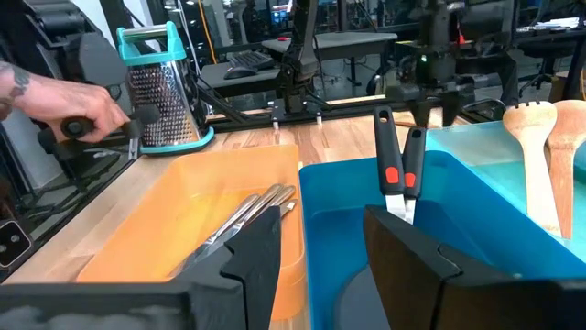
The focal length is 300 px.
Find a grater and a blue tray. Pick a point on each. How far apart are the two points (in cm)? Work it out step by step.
Grater: at (161, 82), depth ≈ 60.3 cm
Blue tray: at (464, 214), depth ≈ 32.5 cm
Offset in the image plane ≈ 51.0 cm
Depth offset = 60.3 - 32.5 = 27.8 cm
Total distance = √(offset in the image plane² + depth offset²) = √(51.0² + 27.8²) = 58.1 cm
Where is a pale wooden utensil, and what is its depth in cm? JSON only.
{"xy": [570, 141], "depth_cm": 34.0}
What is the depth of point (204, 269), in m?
0.063
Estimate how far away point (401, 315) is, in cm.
7.8
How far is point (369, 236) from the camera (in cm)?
9.9
